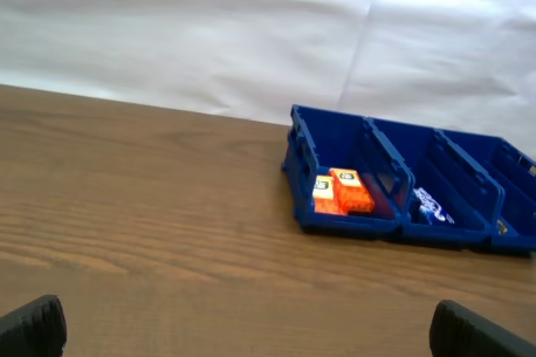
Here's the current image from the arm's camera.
Which direction, left or right, aligns the end effector with the blue plastic three-compartment bin at (301, 163)?

Right.

What's the depth to the blue plastic three-compartment bin at (301, 163)?

About 41.3 centimeters.

